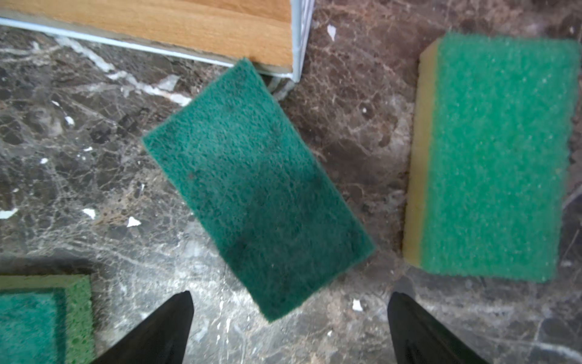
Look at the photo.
- In image space from the wrist cam, does the gripper go up or down toward the green sponge located at (231, 153)?
= up
- How far does the green sponge located at (231, 153) sit to either side of the jaws in inches?
= 1.2 left
- Along the direction of approach, how far does the green sponge located at (231, 153) lie ahead of the tips in inches? Leave out the unit.
= 1.7
